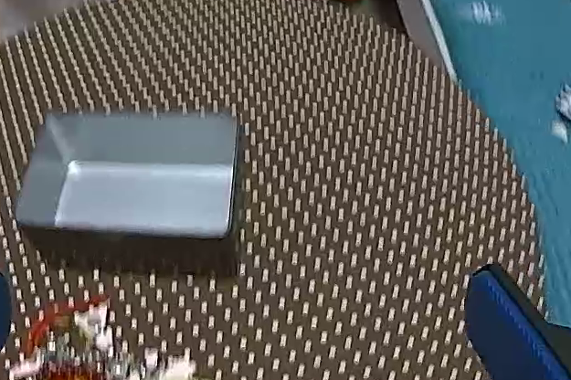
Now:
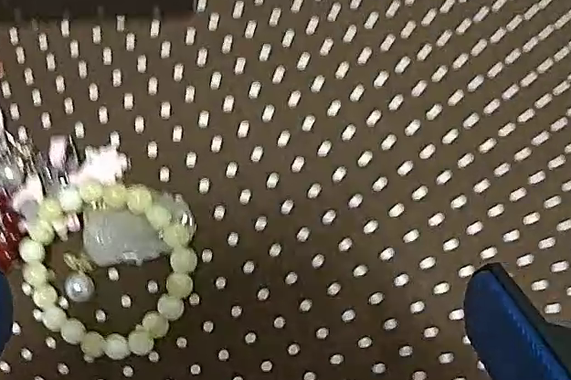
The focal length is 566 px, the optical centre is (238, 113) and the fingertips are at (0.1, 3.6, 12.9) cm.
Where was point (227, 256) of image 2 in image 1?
out of view
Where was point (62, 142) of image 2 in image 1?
[154, 353]
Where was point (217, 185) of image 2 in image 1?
out of view
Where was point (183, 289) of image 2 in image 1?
out of view
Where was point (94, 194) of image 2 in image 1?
out of view
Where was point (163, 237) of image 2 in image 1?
out of view
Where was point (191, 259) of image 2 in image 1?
out of view
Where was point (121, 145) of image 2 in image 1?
[191, 357]
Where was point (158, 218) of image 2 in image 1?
out of view
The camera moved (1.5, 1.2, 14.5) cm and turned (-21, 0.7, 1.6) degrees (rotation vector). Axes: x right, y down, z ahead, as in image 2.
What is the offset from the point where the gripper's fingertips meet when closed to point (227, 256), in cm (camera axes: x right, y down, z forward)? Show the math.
Match in image 1: out of view, so can't triangulate
Depth by eye ≈ 20.1 cm
Right of the camera = (x − centre x) × depth / focal length = (227 − 238) × 20.1 / 566 = -0.4 cm
Down from the camera = (y − centre y) × depth / focal length = (256 − 113) × 20.1 / 566 = 5.1 cm
Offset = (right, down, depth) − fingertips = (-0.4, 5.1, 20.1) − (0.1, 3.6, 12.9) = (-0.5, 1.5, 7.2) cm
Between the fingers? no
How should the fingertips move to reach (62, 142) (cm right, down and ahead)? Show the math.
Match in image 1: (154, 353)
Lens distortion: significant, but it mostly cancels in the depth
Without the rotation = (154, 353) rotated by (21, -0.7, -1.6) degrees = (157, 135)
Parallax in x = 157 − 62 = 95 px
Pixels from centre = 157 − 238 = -81 px
Depth = (focal length × move right − pixels from centre × move ahead) / parallax = (566 × 1.5 − (-81) × 14.5) / 95 = (849 − (-1174.5)) / 95 = 2023.5 / 95 = 21.3 cm
Right of the camera ≈ -6.8 cm
Down from the camera ≈ 1.2 cm
Offset = (right, down, depth) − fingertips = (-6.8, 1.2, 21.3) − (0.1, 3.6, 12.9) = (-6.9, -2.4, 8.4) cm
Between the fingers? no
